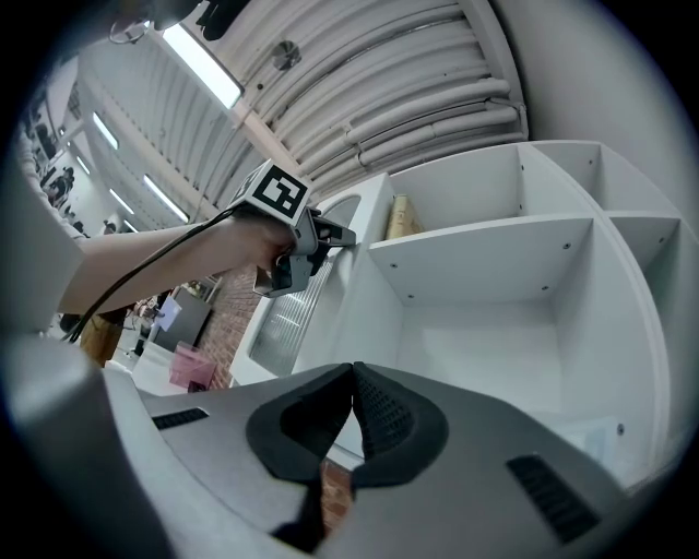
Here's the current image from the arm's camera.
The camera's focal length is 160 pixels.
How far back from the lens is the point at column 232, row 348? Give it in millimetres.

About 1151 mm.

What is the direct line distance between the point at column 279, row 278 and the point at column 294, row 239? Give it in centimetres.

About 6.0 cm.

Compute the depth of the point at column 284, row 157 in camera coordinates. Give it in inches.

About 58.0 in.

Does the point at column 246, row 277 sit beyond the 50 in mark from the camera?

Yes.

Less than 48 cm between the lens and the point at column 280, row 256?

Yes.

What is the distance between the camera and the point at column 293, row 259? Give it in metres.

About 0.221 m.

